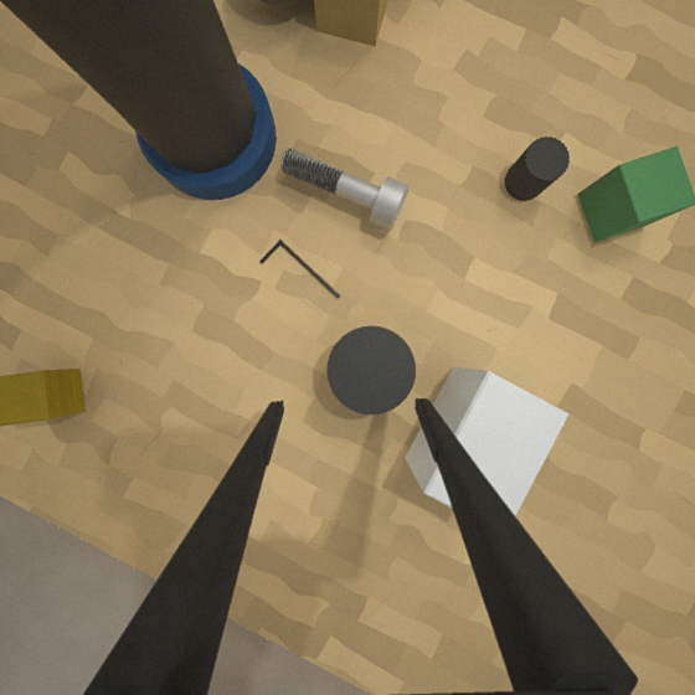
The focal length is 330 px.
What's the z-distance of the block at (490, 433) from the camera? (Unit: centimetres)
16.8
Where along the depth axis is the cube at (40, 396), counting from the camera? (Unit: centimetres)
20.0
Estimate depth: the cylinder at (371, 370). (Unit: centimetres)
19.3
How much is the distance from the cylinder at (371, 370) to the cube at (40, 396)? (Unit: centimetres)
20.2
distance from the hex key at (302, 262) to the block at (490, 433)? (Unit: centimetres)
15.9
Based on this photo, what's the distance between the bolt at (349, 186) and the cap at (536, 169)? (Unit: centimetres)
11.6
